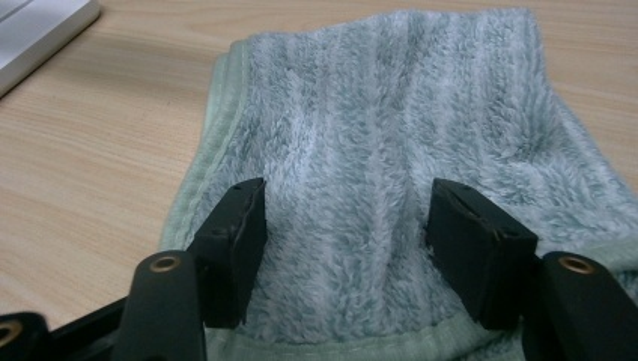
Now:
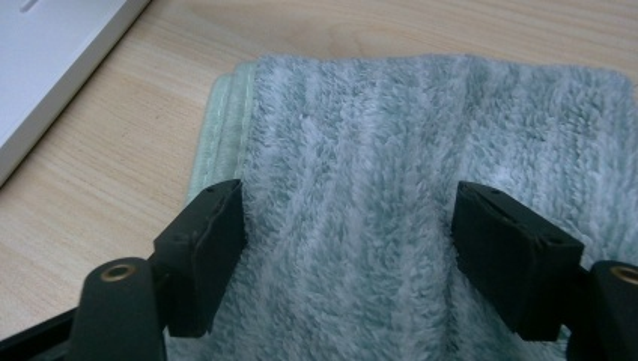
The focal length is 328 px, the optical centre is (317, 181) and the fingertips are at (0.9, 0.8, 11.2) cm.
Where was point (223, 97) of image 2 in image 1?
[223, 70]
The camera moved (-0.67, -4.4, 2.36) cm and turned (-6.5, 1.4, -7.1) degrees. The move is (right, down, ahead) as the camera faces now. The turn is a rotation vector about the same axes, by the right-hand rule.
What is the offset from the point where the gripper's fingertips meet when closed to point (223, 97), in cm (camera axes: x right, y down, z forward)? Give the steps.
Match in image 1: (223, 70)
Lens distortion: small
With the camera's turn undone = (223, 70) rotated by (6.5, -1.4, 7.1) degrees = (227, 14)
Disparity in y = 14 - 97 = -83 px
Pixels from centre = 14 - 181 = -167 px
Depth = (focal length × move down - pixels from centre × move ahead) / disparity = (328 × (-4.4) - (-167) × 2.36) / (-83) = (-1443.2 - (-394.12)) / (-83) = -1049.08 / (-83) = 12.6 cm
Right of the camera = (x - centre x) × depth / focal length = (223 - 317) × 12.6 / 328 = -3.6 cm
Down from the camera = (y - centre y) × depth / focal length = (97 - 181) × 12.6 / 328 = -3.2 cm
Offset = (right, down, depth) - fingertips = (-3.6, -3.2, 12.6) - (0.9, 0.8, 11.2) = (-4.5, -4.0, 1.4) cm
Between the fingers? no
